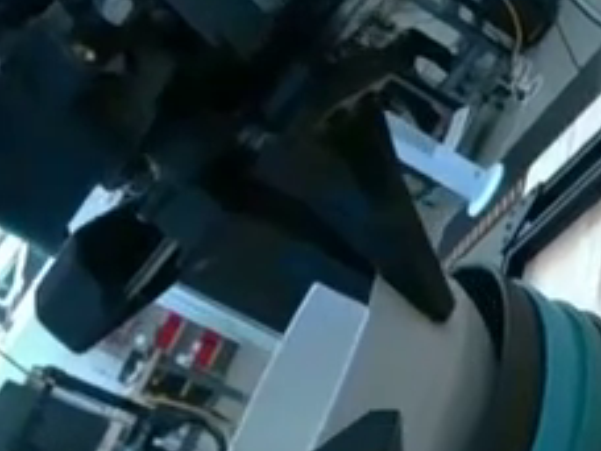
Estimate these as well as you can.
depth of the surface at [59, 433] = 3.46 metres
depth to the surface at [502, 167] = 4.03 metres
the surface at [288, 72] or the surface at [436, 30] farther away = The surface at [436, 30]
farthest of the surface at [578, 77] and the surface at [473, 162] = The surface at [473, 162]
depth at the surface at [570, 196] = 0.78 metres
